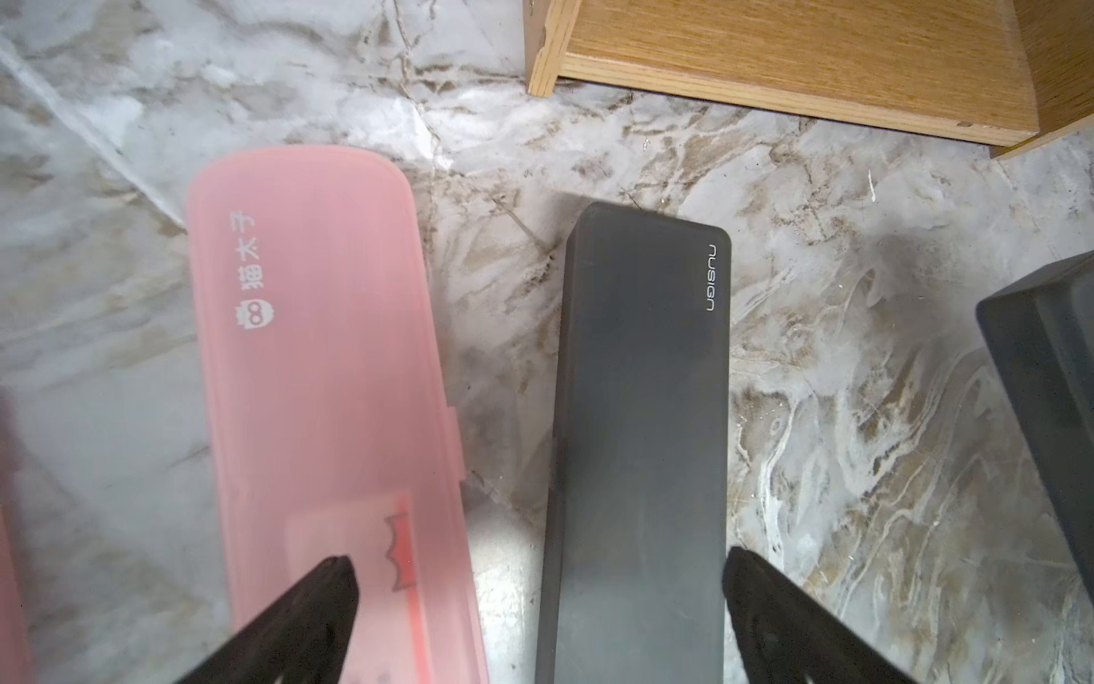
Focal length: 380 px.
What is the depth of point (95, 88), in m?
0.138
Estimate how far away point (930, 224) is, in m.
0.229
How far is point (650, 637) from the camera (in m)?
0.139
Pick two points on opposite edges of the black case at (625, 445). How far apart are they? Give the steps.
True size ~ 7.0 cm
Endpoints: (553, 443), (726, 449)
Size in pixels = sqrt((726 - 553)**2 + (449 - 443)**2) = 173 px
